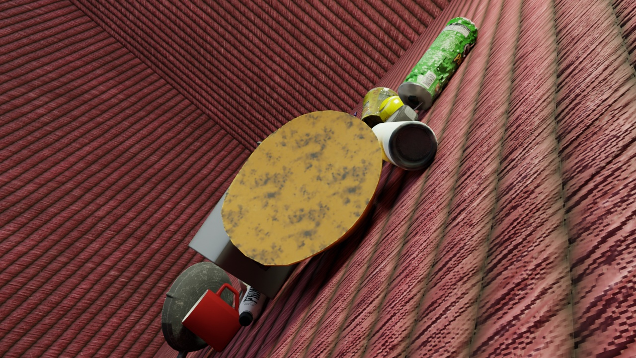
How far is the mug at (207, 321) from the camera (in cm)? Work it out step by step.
Edges: (236, 290), (199, 338)
Real size across the view ≈ 12.5 cm
Size in pixels = √((236 − 199)² + (338 − 290)²) = 61 px
Focal length ≈ 460 px
Depth = focal length × real size / size in pixels = 460 × 12.5 / 61 = 94.3 cm
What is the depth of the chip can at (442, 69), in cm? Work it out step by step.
Edges: (471, 20), (408, 105)
Real size across the view ≈ 21.1 cm
Size in pixels = √((471 − 408)² + (105 − 20)²) = 106 px
Depth = focal length × real size / size in pixels = 460 × 21.1 / 106 = 91.6 cm
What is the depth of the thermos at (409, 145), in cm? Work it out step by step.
Edges: (380, 145), (437, 145)
Real size across the view ≈ 8.9 cm
Size in pixels = 437 − 380 = 57 px
Depth = focal length × real size / size in pixels = 460 × 8.9 / 57 = 71.8 cm
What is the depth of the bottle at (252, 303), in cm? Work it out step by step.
Edges: (255, 289), (242, 325)
Real size across the view ≈ 7.3 cm
Size in pixels = √((255 − 242)² + (325 − 289)²) = 38 px
Depth = focal length × real size / size in pixels = 460 × 7.3 / 38 = 88.4 cm
